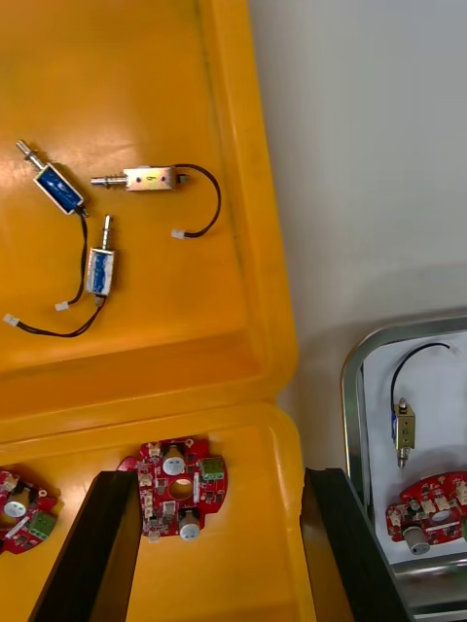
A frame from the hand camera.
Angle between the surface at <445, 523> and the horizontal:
8 degrees
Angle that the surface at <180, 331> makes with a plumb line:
88 degrees
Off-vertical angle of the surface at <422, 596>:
22 degrees
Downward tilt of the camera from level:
74 degrees
